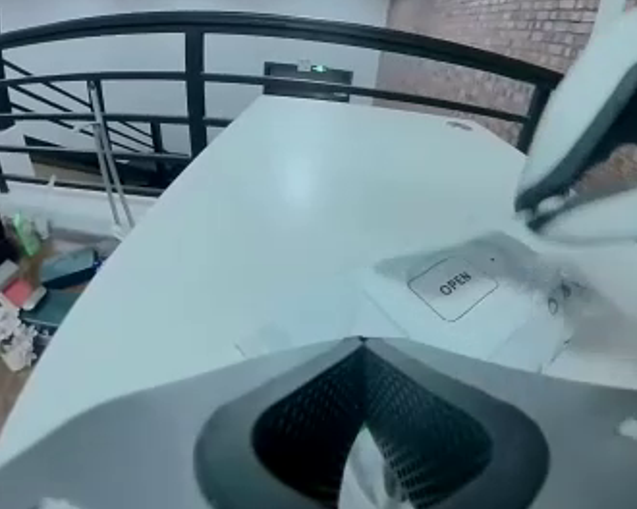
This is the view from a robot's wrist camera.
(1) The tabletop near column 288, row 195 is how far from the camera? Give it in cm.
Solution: 31.2
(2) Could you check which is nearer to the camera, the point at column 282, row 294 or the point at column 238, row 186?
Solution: point at column 282, row 294
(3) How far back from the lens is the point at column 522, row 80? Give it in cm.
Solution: 86.4
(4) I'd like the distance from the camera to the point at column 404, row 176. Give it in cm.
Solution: 37.0
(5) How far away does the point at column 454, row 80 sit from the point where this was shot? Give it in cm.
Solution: 208.8
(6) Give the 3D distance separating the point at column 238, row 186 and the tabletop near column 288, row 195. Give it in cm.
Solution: 6.0
